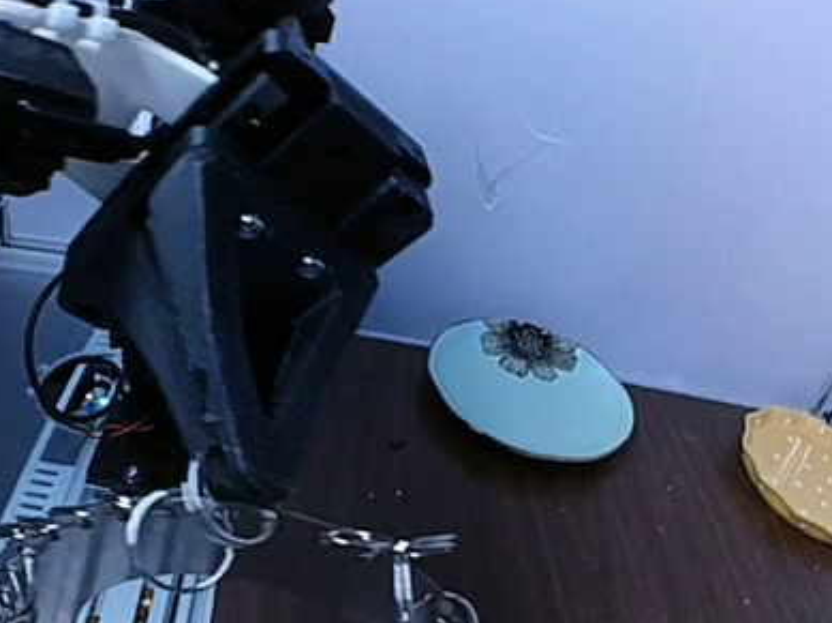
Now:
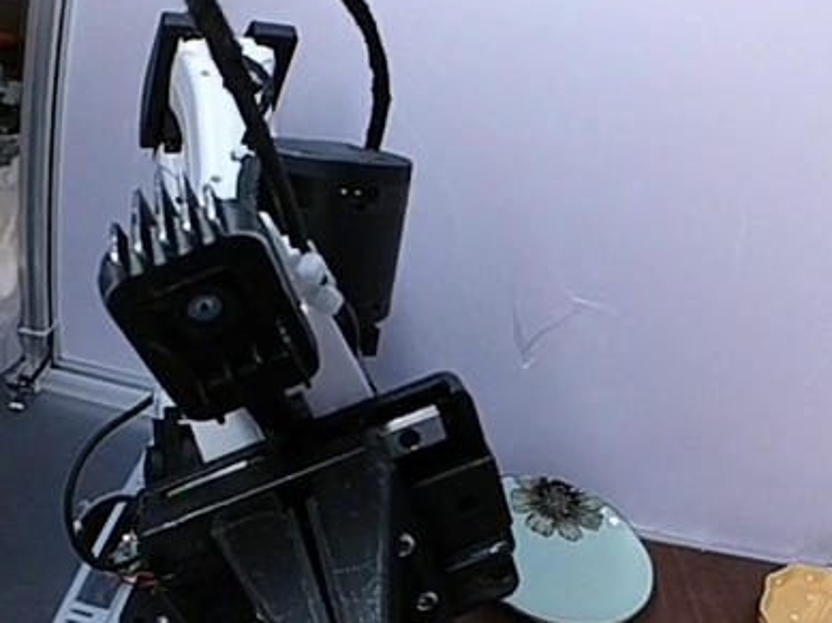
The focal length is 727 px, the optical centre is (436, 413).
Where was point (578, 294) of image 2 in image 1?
[541, 131]
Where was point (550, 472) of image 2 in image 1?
[520, 315]
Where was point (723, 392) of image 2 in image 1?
[690, 232]
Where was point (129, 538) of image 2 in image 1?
[92, 397]
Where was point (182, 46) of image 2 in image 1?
out of view
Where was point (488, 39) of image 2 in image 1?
out of view
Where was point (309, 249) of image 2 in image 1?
moved
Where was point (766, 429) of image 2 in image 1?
[734, 271]
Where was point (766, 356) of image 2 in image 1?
[732, 195]
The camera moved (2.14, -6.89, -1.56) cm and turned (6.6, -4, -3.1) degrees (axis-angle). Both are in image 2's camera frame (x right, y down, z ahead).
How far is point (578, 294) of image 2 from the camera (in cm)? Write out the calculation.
Match in image 1: (541, 131)
Lens distortion: too large to triangulate
Estimated depth ≈ 67.4 cm
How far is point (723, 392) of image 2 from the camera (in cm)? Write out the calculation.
Match in image 1: (690, 232)
Lens distortion: too large to triangulate
Estimated depth ≈ 72.4 cm
